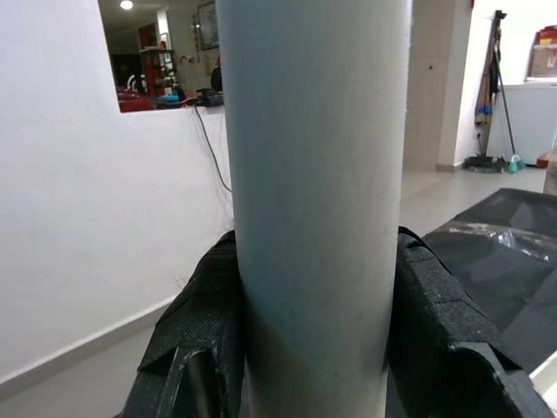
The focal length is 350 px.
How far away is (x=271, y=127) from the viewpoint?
0.194ft

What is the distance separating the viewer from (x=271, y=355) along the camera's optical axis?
7.2cm

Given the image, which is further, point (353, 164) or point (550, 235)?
point (550, 235)

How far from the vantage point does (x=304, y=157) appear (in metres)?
0.059

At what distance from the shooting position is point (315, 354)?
0.226ft

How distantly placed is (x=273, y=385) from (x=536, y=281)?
399mm

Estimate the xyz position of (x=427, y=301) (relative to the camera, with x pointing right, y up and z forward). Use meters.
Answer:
(0.028, -0.019, 0.066)

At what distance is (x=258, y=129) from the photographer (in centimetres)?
6.1

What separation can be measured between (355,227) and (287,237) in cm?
1.2

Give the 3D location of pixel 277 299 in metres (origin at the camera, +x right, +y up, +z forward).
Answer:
(0.000, -0.019, 0.067)

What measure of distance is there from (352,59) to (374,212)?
0.086 ft

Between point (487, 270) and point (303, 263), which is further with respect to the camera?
point (487, 270)

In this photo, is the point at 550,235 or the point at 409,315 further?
the point at 550,235

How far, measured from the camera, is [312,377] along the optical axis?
71 mm

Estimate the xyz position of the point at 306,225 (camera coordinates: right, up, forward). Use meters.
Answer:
(0.005, -0.004, 0.061)

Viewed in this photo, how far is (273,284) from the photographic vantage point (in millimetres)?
66

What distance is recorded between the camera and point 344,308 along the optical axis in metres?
0.066

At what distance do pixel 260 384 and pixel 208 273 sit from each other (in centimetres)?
2.7

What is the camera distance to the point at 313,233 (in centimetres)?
6.1
